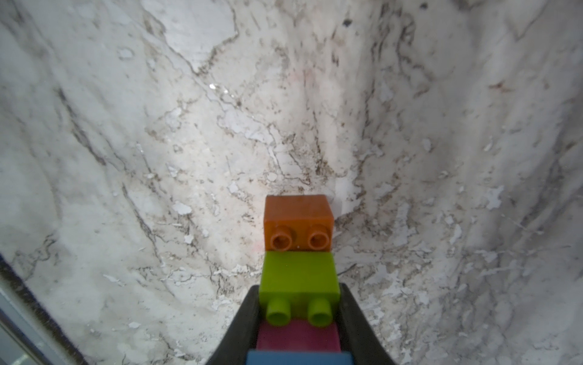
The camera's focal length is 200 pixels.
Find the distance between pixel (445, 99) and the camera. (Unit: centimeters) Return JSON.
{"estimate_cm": 9.1}
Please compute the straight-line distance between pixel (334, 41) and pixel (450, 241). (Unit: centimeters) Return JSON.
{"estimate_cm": 12.9}
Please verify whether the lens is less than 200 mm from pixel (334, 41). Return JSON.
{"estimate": true}
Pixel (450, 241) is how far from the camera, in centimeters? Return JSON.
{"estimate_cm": 12.8}
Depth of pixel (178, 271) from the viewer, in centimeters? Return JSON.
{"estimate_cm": 12.3}
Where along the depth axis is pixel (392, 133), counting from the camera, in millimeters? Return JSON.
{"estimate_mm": 96}
